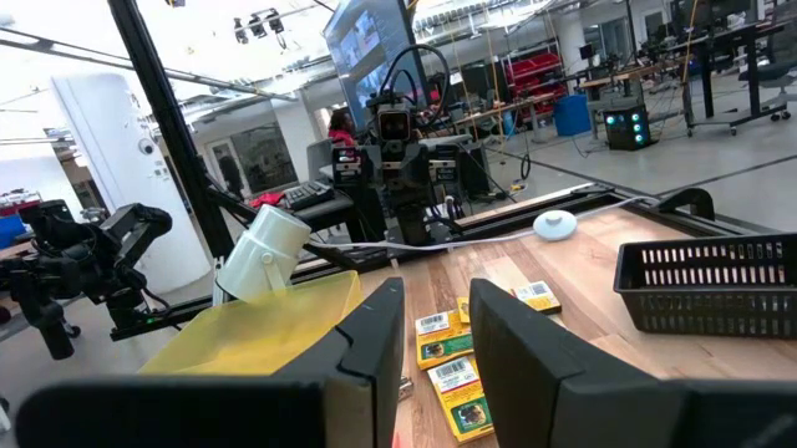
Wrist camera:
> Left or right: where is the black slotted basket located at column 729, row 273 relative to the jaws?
Right.
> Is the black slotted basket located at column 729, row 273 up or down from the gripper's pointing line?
Down.
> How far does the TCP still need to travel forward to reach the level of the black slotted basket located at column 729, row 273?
271 millimeters.
